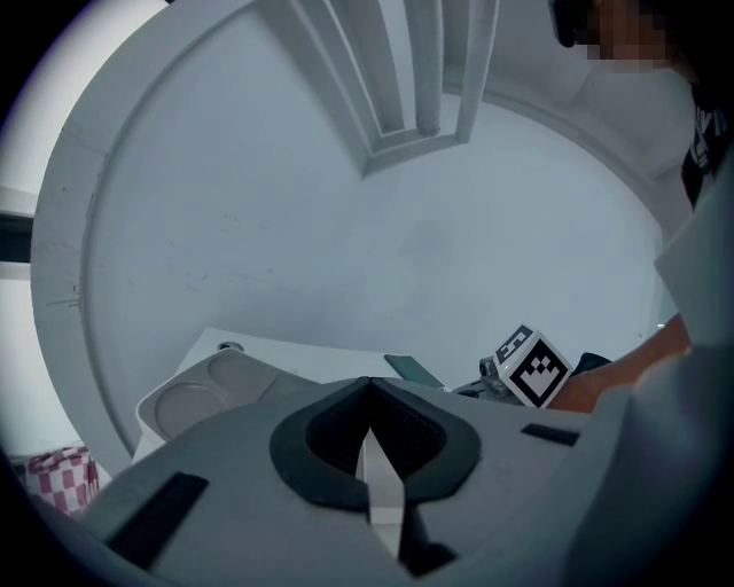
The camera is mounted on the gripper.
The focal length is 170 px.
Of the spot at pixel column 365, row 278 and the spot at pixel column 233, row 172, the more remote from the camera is the spot at pixel column 365, row 278.
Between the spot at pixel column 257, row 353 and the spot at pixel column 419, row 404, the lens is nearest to the spot at pixel column 419, row 404.
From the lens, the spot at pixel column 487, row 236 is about 28.0 in away.
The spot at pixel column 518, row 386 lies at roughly 4.9 in from the camera.
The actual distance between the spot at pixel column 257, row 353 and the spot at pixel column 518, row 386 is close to 20.3 in.
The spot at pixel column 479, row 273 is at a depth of 28.3 in.
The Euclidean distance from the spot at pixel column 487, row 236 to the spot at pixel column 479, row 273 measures 7.4 in.
